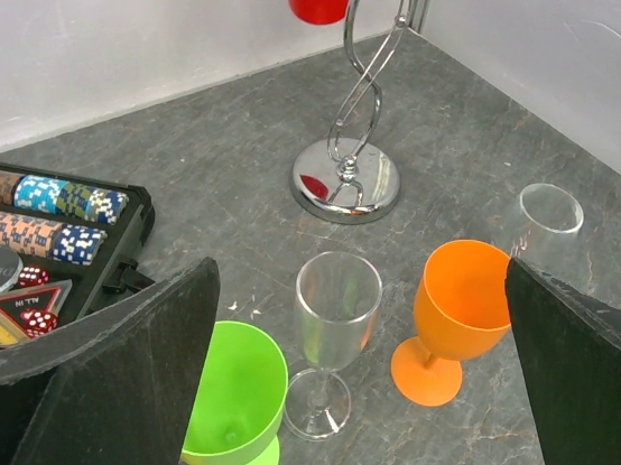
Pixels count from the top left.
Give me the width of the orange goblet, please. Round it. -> approximately 0.07 metres
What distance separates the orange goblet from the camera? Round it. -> approximately 0.43 metres
